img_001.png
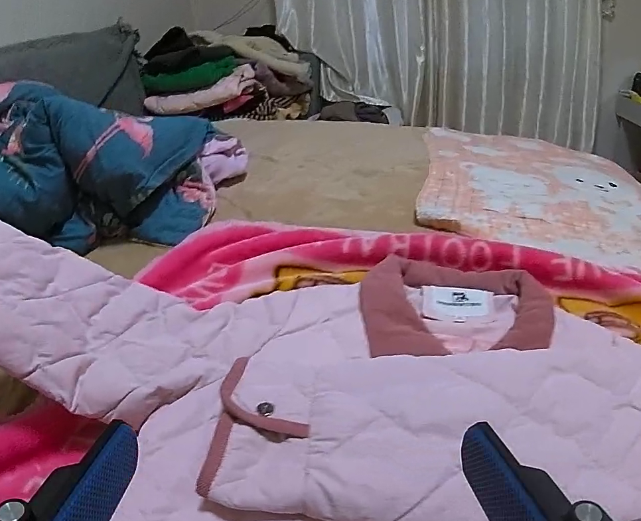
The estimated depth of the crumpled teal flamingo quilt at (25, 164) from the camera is 58.3 cm.
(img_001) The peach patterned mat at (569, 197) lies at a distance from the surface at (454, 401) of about 79.5 cm.
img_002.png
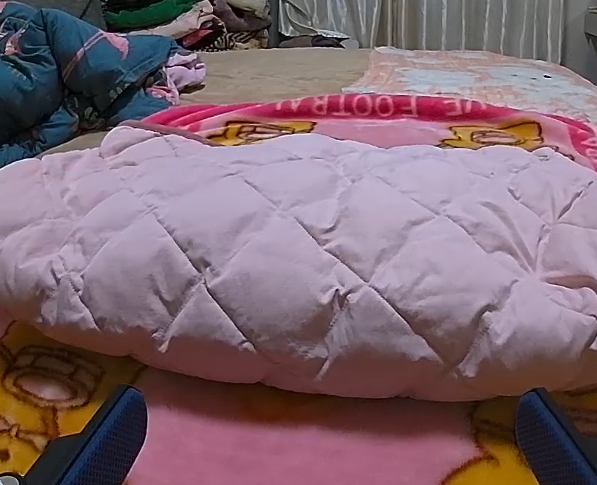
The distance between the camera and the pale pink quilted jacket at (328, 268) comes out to 27.2 cm.
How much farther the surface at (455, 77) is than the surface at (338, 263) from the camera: 88.3 cm.
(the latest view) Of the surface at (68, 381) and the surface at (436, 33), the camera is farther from the surface at (436, 33).
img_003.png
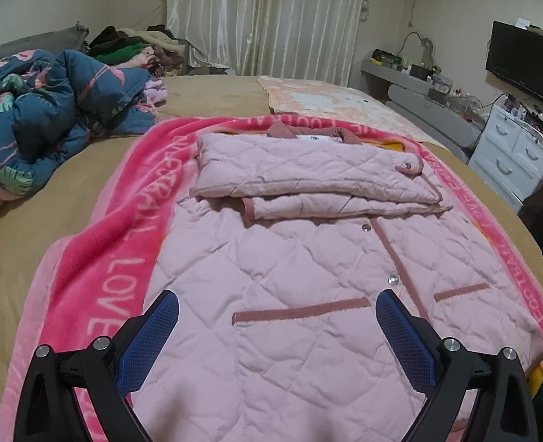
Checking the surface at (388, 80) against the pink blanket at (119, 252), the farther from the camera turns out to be the surface at (388, 80).
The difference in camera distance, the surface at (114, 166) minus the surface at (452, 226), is 11.6 cm.
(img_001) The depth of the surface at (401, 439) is 25.8 cm.
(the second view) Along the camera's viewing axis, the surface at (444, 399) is 26.0 cm out.
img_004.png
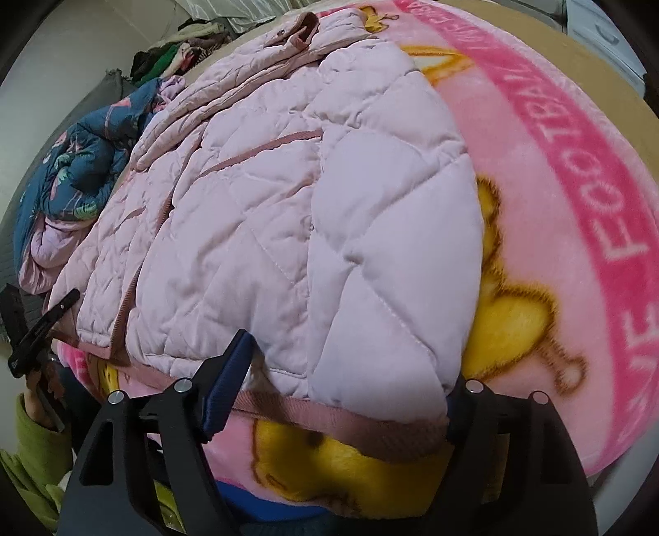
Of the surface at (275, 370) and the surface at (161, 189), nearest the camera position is the surface at (275, 370).
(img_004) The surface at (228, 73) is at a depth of 25.6 cm.
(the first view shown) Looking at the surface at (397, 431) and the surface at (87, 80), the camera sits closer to the surface at (397, 431).
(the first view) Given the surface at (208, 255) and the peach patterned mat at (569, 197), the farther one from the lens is the peach patterned mat at (569, 197).
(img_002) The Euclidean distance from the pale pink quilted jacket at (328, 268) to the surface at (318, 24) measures 276.4 cm.
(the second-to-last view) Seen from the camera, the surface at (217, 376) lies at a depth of 16.2 cm.
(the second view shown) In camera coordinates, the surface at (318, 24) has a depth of 265.5 cm.
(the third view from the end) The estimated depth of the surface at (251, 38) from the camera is 242.9 cm.
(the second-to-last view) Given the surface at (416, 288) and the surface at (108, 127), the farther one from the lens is the surface at (108, 127).
